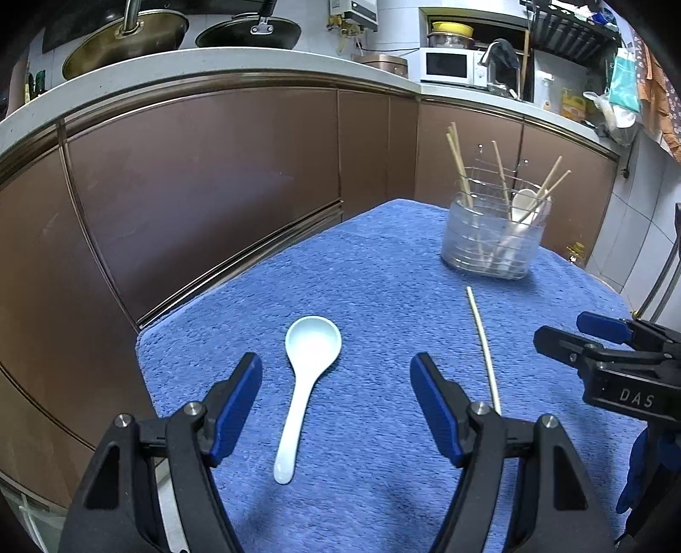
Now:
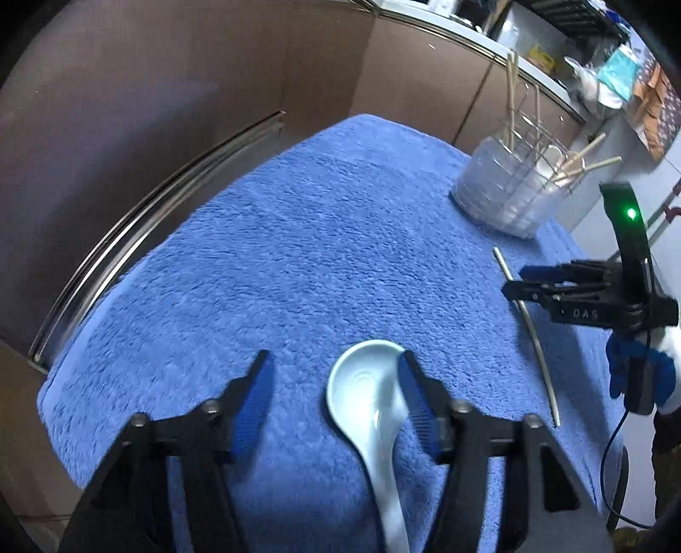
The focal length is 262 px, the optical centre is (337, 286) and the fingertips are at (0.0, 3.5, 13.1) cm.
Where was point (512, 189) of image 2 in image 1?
[483, 239]
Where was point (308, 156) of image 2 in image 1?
[336, 234]
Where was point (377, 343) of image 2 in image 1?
[330, 329]
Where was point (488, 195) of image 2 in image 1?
[462, 248]
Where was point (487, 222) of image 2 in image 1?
[468, 269]
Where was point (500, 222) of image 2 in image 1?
[480, 267]
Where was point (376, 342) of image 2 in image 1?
[330, 329]
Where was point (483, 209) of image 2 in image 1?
[462, 259]
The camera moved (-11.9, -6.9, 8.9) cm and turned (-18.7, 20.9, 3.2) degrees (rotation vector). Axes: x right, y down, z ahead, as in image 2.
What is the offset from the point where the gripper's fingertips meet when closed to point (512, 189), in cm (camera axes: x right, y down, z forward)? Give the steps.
Same point in image 1: (483, 239)
Lens distortion: too large to triangulate
Depth by eye: about 21.2 cm
Right of the camera: about 18.1 cm
Down from the camera: about -10.0 cm
Offset = (right, down, depth) - fingertips = (18.1, -10.0, 21.2) - (0.0, 3.5, 13.1) = (18.1, -13.5, 8.1) cm
Between the fingers? no
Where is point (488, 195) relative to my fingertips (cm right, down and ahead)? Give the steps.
Same point in image 1: (462, 248)
Lens distortion: too large to triangulate
Depth by eye: about 23.0 cm
Right of the camera: about 15.9 cm
Down from the camera: about -9.6 cm
Offset = (right, down, depth) - fingertips = (15.9, -9.6, 23.0) - (0.0, 3.5, 13.1) = (15.9, -13.1, 9.9) cm
Between the fingers? no
